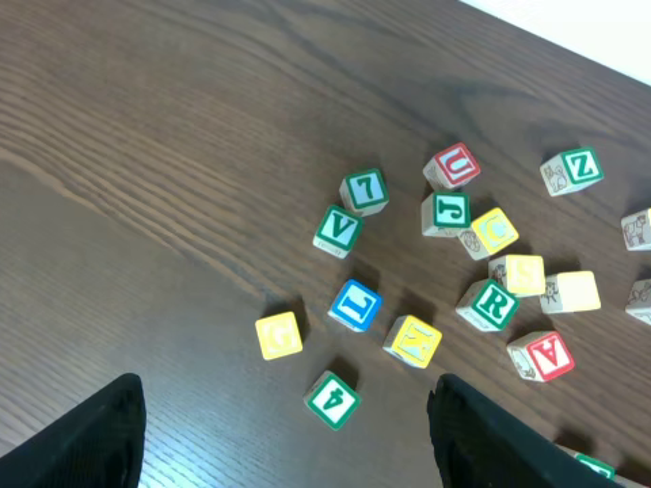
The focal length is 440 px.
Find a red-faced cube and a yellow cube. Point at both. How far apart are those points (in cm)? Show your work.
Red-faced cube: at (539, 351), depth ≈ 33.2 cm
Yellow cube: at (278, 338), depth ≈ 33.0 cm
Gap in the image plane ≈ 19.8 cm
Depth gap = 33.2 − 33.0 = 0.2 cm
Total distance = √(gap in the image plane² + depth gap²) = √(19.8² + 0.2²) = 19.8 cm
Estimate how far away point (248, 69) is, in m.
0.412
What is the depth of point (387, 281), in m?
0.371
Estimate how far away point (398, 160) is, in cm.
39.5
